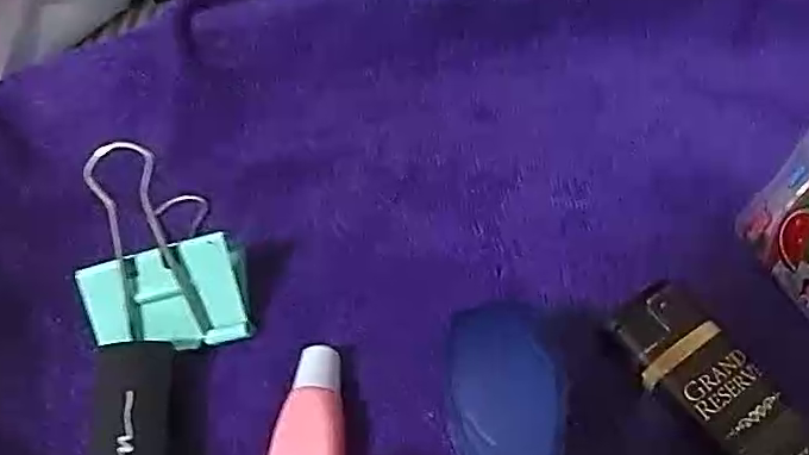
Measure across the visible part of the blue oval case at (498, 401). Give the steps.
Real span ≈ 2.1 cm
Opposite edges: (447, 407), (566, 395)
Apparent span = √((566 - 447)² + (407 - 395)²) = 120 px
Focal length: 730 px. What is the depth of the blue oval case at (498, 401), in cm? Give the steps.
Distance = focal length × real span / apparent span = 730 × 2.1 / 120 = 12.8 cm
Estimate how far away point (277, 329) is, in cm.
17.6
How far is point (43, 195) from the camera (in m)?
0.186
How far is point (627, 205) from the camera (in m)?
0.192
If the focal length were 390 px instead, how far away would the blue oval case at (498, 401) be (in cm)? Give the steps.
Distance = focal length × real span / apparent span = 390 × 2.1 / 120 = 6.8 cm
